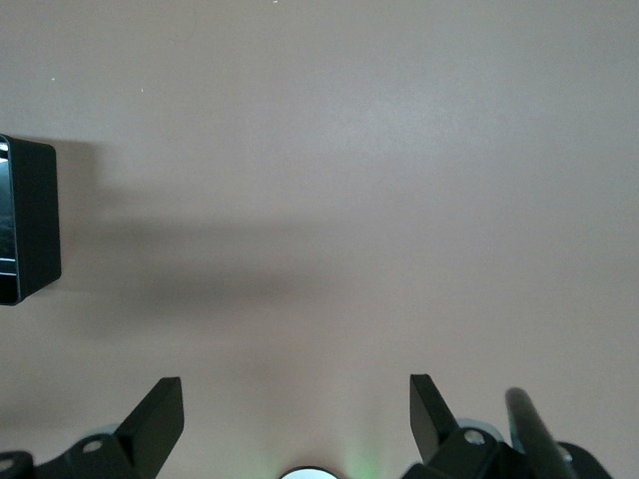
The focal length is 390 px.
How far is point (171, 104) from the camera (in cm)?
59.6
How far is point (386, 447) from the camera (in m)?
0.701
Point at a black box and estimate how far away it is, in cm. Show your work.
Location: (30, 225)
Endpoints: (30, 142), (30, 293)
Size in the image = 293 - 142 = 151 px
True size ≈ 22.1 cm
Depth = focal length × true size / size in the image = 390 × 22.1 / 151 = 57.1 cm
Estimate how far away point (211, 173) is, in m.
0.615
